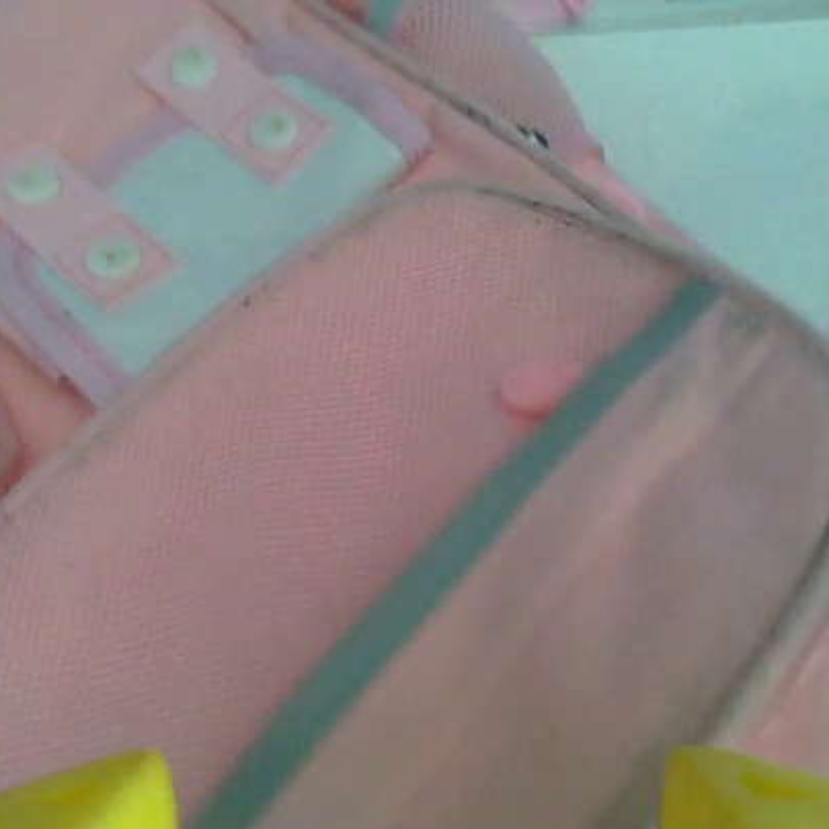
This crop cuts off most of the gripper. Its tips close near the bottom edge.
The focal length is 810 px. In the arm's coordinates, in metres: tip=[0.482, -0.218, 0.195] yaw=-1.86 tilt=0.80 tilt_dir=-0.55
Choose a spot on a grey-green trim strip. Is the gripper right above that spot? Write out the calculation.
Grey-green trim strip: at (436, 573)
Going straight down, the gripper lands at: (304, 774)
Offset right in the image ~ 0.032 m
Offset up in the image ~ 0.049 m
Image right, in the arm's axes = (cos(yaw), sin(yaw)) = (cos(-1.86), sin(-1.86)) = (-0.285, -0.958)
Image up, in the arm's axes = (-sin(yaw), cos(yaw)) = (0.958, -0.285)
Move = offset right * image right + offset up * image up = 0.032 * (-0.285, -0.958) + 0.049 * (0.958, -0.285) = (0.038, -0.045) m
Target = tip + move = (0.482, -0.218) + (0.038, -0.045) = (0.520, -0.263) m
Length of the move = sqrt(0.038**2 + (-0.045)**2) = 0.059 m
Lined up (within 0.02 m)? 0.059 >= 0.02, so no
